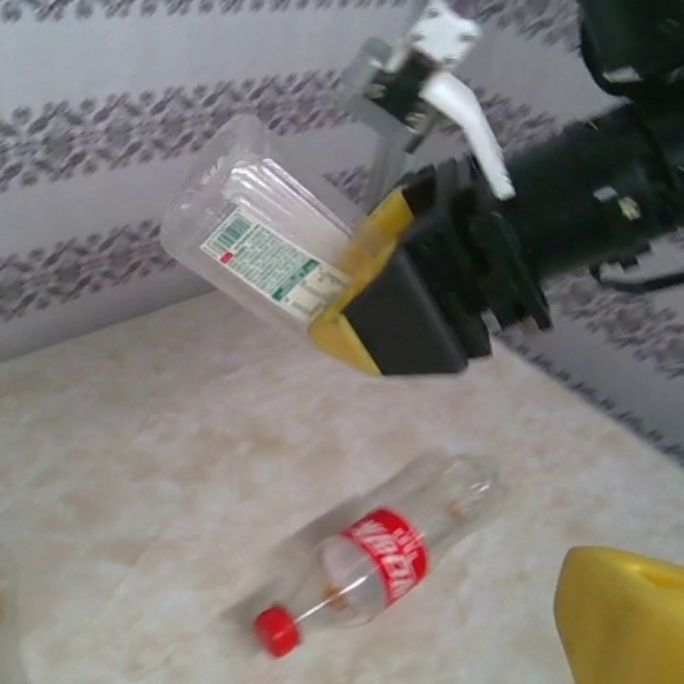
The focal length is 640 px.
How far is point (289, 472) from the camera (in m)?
0.57
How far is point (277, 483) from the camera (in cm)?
55.5
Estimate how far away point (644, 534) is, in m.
0.57
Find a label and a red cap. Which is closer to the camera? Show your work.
Label: at (384, 535), depth ≈ 45.1 cm
Red cap: at (276, 629), depth ≈ 40.8 cm
Comparison: 40.8 < 45.1
Closer: red cap
